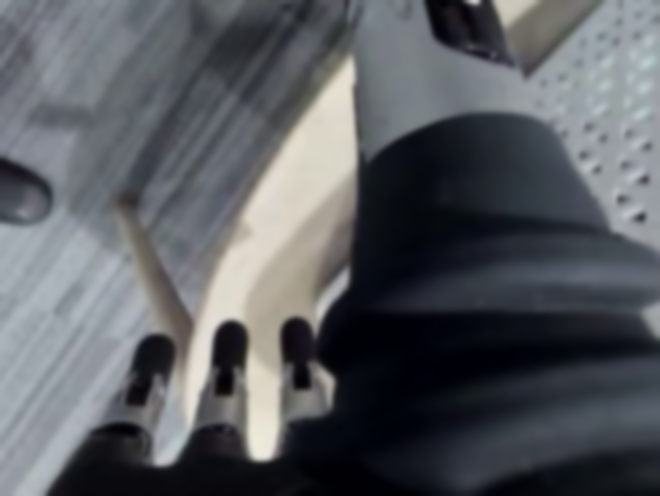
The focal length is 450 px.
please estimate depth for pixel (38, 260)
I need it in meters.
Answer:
0.532
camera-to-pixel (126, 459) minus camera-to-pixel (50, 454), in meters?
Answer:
-0.536
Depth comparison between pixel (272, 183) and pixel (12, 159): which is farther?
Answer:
pixel (12, 159)
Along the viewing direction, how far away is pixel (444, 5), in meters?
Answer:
0.079
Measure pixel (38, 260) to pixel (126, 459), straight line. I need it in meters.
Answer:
0.556
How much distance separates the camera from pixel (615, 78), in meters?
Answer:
0.171
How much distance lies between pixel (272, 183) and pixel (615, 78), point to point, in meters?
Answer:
0.133
